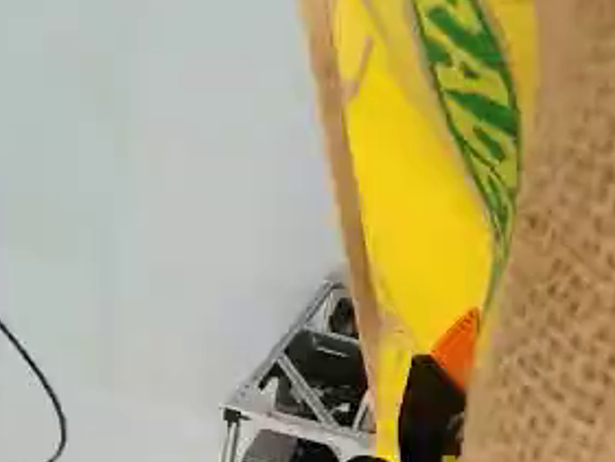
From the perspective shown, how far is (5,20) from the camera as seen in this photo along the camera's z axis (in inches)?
53.53

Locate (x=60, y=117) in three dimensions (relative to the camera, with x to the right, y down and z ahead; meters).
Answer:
(-0.512, -0.248, 1.392)

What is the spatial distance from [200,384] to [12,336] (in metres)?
0.50

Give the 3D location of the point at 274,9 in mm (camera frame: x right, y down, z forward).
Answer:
(-56, -444, 1147)

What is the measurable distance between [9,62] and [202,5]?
0.46 meters

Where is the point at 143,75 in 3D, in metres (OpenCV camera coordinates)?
(-0.324, -0.328, 1.291)

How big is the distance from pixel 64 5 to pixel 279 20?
450mm

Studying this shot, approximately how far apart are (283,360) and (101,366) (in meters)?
0.91

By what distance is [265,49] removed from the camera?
46.43 inches

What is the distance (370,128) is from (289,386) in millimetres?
610

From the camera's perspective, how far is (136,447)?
65.47 inches

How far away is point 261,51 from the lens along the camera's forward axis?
46.62 inches

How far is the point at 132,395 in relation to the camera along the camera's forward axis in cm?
160.2

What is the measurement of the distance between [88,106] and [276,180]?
0.43 m

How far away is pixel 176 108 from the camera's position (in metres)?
1.29

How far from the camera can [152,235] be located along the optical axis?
1.41 metres

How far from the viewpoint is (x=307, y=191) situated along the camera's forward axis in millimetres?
1245

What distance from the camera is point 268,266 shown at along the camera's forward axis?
52.76 inches
